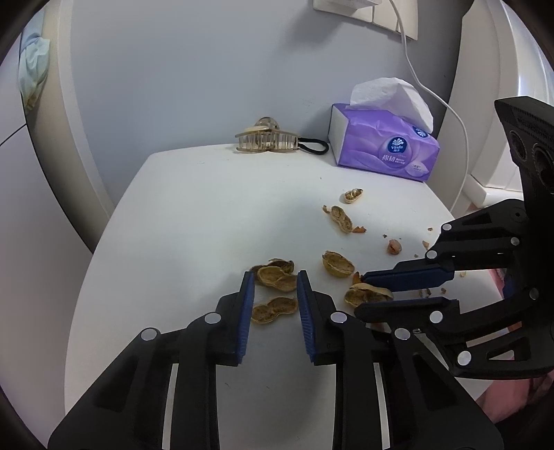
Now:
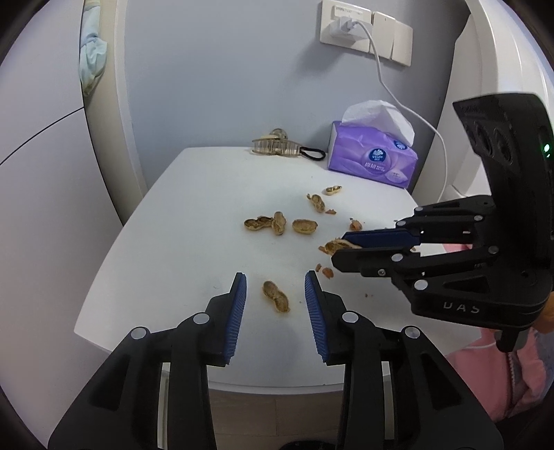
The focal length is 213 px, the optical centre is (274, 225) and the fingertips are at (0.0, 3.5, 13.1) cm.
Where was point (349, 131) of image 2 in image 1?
[362, 117]
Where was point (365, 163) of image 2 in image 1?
[383, 156]
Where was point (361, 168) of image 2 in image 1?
[378, 161]
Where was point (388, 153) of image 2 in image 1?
[409, 142]
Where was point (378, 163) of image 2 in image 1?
[398, 155]
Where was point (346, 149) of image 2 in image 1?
[361, 140]
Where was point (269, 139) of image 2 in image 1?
[257, 132]
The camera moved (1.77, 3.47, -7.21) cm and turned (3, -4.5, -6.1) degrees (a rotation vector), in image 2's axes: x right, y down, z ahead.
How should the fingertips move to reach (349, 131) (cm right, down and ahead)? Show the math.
Same point in image 1: (362, 117)
Lens distortion: too large to triangulate
Depth ≈ 26.7 cm
Right of the camera ≈ 10.5 cm
Down from the camera ≈ -13.2 cm
Offset = (right, down, depth) - fingertips = (10.5, -13.2, 26.7) - (0.0, 3.5, 13.1) = (10.5, -16.7, 13.6) cm
Would the fingertips close on that exact spot? no
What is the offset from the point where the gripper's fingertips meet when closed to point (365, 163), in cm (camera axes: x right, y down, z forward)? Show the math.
Same point in image 1: (383, 156)
Lens distortion: too large to triangulate
Depth ≈ 27.7 cm
Right of the camera ≈ 13.1 cm
Down from the camera ≈ -8.9 cm
Offset = (right, down, depth) - fingertips = (13.1, -8.9, 27.7) - (0.0, 3.5, 13.1) = (13.1, -12.4, 14.6) cm
Would the fingertips close on that exact spot? no
